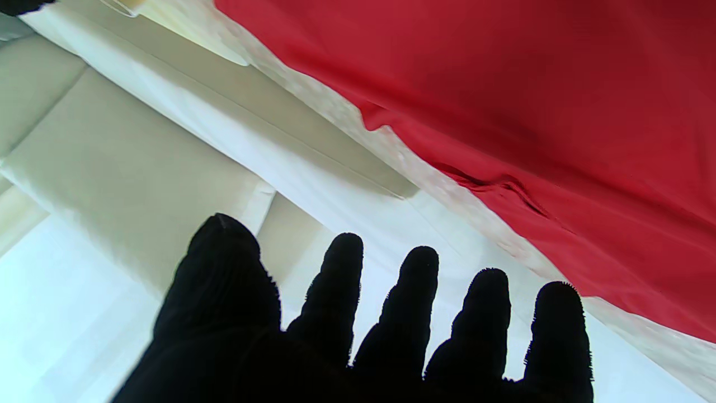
**The surface at (14,59) and the surface at (62,384): which of them is farther from the lens?**
surface at (14,59)

**distance camera the surface at (373,175)
Answer in millimetres.**
465

**Which is nearer in depth, the surface at (416,50) or the surface at (284,197)?**
surface at (416,50)

**Camera distance of the surface at (653,75), in millimetres?**
132

